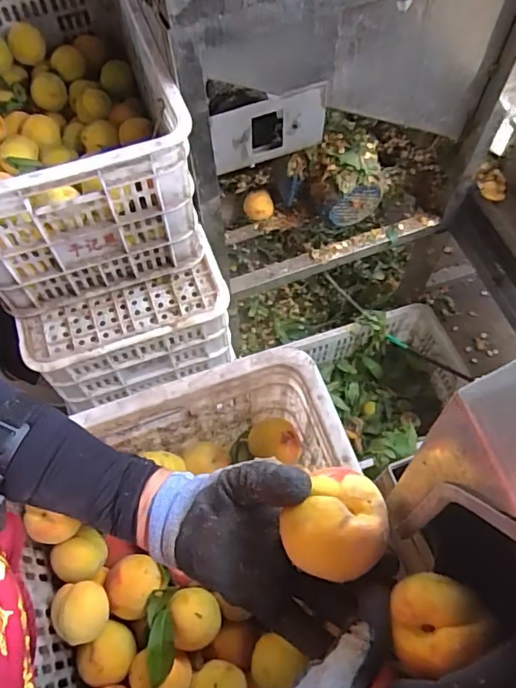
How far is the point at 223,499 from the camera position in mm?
347

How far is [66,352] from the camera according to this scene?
84.2 cm

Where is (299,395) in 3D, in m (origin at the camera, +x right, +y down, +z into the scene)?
(0.043, 0.057, 0.564)

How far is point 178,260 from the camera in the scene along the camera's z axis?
904 millimetres

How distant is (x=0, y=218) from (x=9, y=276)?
126 mm

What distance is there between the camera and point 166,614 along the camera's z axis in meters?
0.545

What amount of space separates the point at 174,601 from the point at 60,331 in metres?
0.492

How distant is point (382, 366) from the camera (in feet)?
4.995

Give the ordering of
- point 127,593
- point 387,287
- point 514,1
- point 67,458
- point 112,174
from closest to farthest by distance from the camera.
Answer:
point 67,458, point 127,593, point 112,174, point 514,1, point 387,287

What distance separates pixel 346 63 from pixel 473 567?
2.523 ft

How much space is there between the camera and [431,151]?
1305mm

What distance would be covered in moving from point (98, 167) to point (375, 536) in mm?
553

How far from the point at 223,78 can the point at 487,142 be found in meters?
0.633

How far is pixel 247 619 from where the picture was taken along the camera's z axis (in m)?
0.593

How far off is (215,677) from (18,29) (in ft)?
3.489

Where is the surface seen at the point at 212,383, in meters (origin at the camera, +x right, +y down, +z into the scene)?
(-0.046, 0.041, 0.511)

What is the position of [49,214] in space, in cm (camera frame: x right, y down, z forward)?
(-28.2, -17.2, 69.7)

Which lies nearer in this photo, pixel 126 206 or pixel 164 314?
pixel 126 206

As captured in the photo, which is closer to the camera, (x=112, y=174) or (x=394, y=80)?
(x=112, y=174)

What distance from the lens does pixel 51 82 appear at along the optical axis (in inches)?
37.03

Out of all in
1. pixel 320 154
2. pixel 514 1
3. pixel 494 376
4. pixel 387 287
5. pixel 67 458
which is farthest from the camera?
pixel 387 287

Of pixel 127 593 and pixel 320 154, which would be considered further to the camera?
pixel 320 154

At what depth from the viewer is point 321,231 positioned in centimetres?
189.2
